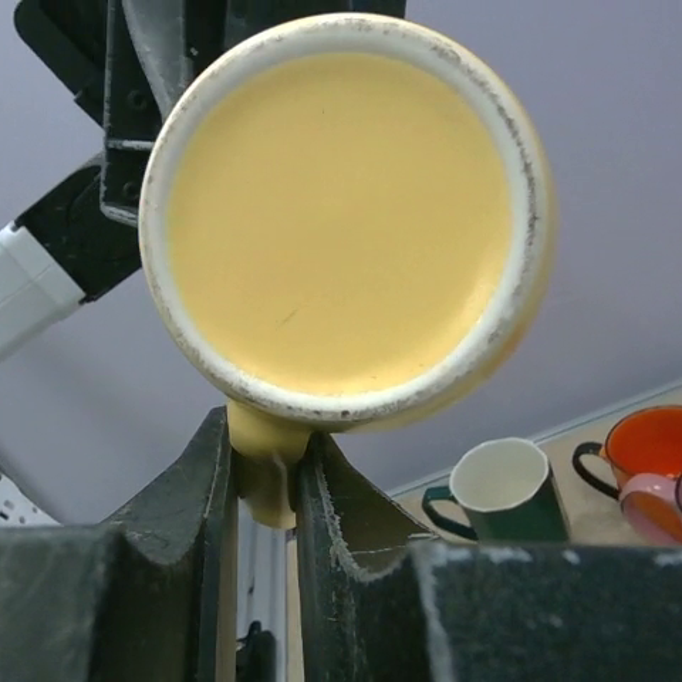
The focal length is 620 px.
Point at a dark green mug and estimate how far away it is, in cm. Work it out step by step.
Position in the image: (500, 489)
Endpoints: (428, 488), (556, 490)
Apparent span = sqrt((556 - 428)^2 + (490 - 488)^2) = 128 px
True span ≈ 11.3 cm
Distance = focal length * true span / apparent span = 620 * 11.3 / 128 = 54.7 cm
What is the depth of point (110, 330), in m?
0.69
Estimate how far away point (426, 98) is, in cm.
8.5
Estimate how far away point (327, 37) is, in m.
0.08
